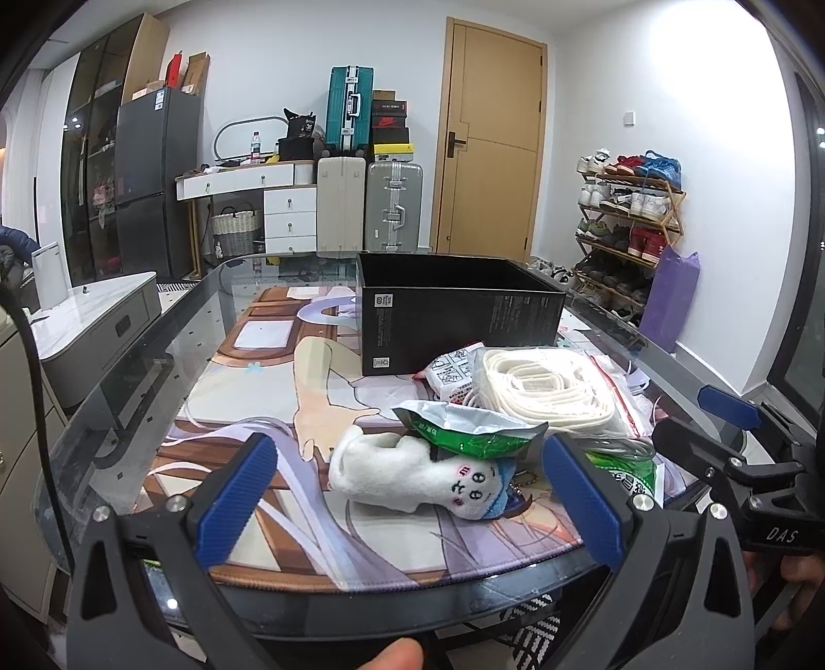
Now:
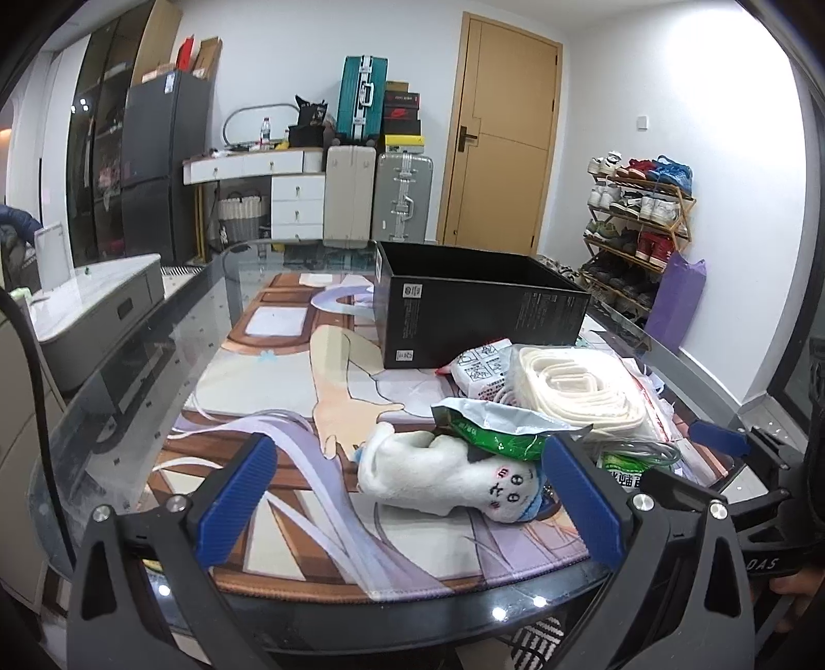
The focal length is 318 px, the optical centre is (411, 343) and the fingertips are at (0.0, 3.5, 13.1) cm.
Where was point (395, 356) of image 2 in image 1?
[372, 363]
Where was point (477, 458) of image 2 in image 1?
[441, 457]
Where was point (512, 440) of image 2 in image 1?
[472, 439]
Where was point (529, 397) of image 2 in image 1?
[491, 397]
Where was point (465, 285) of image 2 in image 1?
[435, 292]
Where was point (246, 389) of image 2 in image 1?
[233, 399]
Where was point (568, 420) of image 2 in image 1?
[529, 419]
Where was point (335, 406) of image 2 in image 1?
[315, 412]
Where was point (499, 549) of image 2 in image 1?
[465, 544]
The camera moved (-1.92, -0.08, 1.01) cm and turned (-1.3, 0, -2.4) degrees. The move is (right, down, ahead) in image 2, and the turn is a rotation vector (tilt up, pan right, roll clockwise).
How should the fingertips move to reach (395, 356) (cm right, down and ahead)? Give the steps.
In image 1: (372, 363)
Lens distortion: small
With the camera's turn undone = (372, 363) rotated by (1.3, 0, 2.4) degrees = (371, 354)
Shift in x = 371 - 395 = -24 px
Pixels from centre = 371 - 411 = -40 px
Depth = (focal length × move right - pixels from centre × move ahead) / shift = (318 × (-1.92) - (-40) × 1.01) / (-24) = (-610.56 - (-40.4)) / (-24) = -570.16 / (-24) = 23.8 cm
Right of the camera = (x - centre x) × depth / focal length = (395 - 411) × 23.8 / 318 = -1.2 cm
Down from the camera = (y - centre y) × depth / focal length = (356 - 343) × 23.8 / 318 = 1.0 cm
From the fingertips = (right, down, depth) - fingertips = (-1.2, 1.0, 23.8) - (0.0, 3.5, 13.1) = (-1.2, -2.5, 10.7) cm
Would the fingertips close on that exact spot? no
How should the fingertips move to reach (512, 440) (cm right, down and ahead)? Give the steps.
In image 1: (472, 439)
Lens distortion: too large to triangulate
Depth ≈ 13.3 cm
Right of the camera ≈ 4.5 cm
Down from the camera ≈ 4.4 cm
From the fingertips = (right, down, depth) - fingertips = (4.5, 4.4, 13.3) - (0.0, 3.5, 13.1) = (4.5, 0.9, 0.2) cm
Would the fingertips close on that exact spot? maybe
